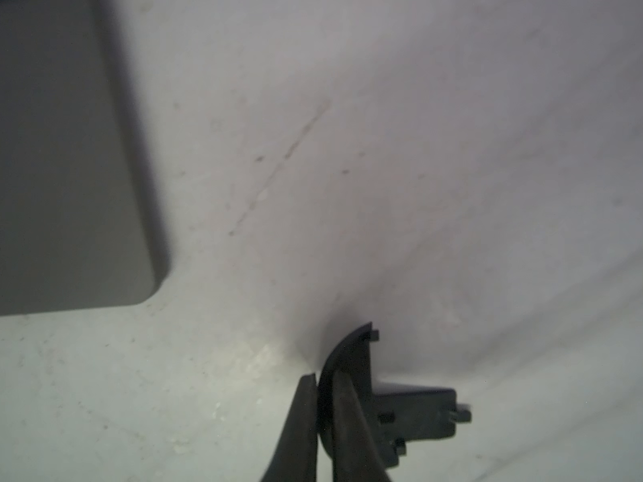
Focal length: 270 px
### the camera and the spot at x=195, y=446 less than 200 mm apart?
Yes

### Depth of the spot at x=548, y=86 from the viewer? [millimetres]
Roughly 78 mm

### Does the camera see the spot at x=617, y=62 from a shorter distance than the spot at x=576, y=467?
Yes

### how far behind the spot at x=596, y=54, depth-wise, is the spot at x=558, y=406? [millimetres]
Roughly 25 mm

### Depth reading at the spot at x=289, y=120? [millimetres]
Roughly 86 mm

